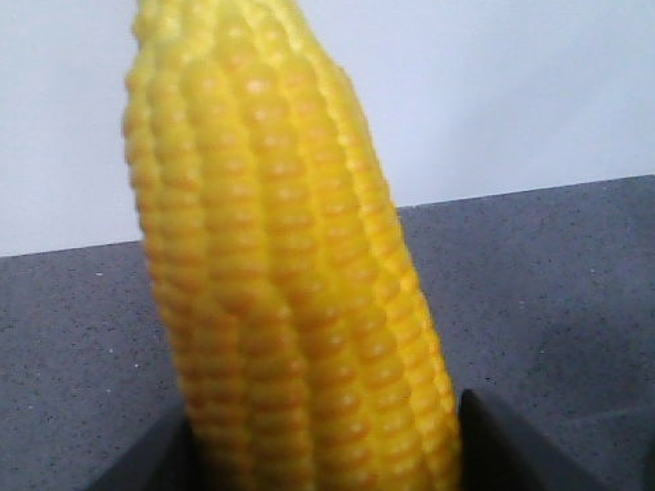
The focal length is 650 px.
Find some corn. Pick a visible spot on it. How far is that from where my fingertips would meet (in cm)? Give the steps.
Where the fingertips would meet: pixel (332, 438), depth ≈ 12.0 cm
Corn: pixel (316, 384), depth ≈ 9.3 cm
Forward = object depth - fingertip depth = 9.3 - 12.0 = -2.7 cm
Right of the fingertips ≈ -0.2 cm
Down from the fingertips ≈ -1.5 cm
Total distance = √(forward² + right² + down²) = √((-2.7)² + (-0.2)² + (-1.5)²) = 3.1 cm
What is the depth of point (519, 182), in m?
0.66
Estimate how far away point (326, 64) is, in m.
0.10
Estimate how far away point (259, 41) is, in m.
0.09
